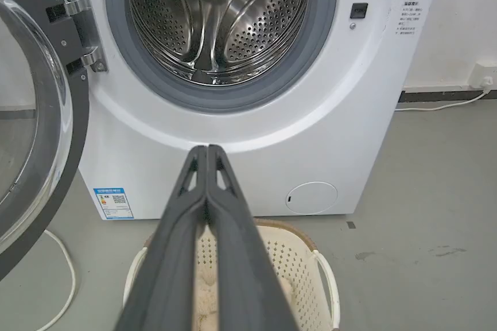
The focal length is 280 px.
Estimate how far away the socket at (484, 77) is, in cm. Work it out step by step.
Real size ≈ 9.7 cm
Edge pixels: (481, 87), (492, 61)
Apparent size = sqrt((492 - 481)^2 + (87 - 61)^2) = 28 px
Distance = focal length * real size / apparent size = 280 * 9.7 / 28 = 97.0 cm
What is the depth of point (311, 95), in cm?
48.8
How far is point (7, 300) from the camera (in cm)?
56.5
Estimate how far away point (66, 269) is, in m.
0.612
